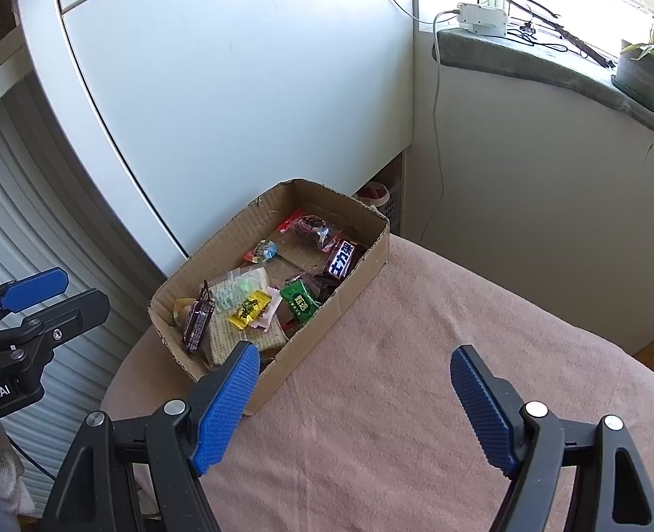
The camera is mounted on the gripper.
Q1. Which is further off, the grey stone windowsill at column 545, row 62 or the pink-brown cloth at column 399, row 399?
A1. grey stone windowsill

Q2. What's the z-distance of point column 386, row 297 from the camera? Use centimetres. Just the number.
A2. 34.2

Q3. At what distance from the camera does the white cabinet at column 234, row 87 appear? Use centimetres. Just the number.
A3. 32.0

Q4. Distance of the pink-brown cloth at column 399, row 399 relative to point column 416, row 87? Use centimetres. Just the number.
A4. 64.9

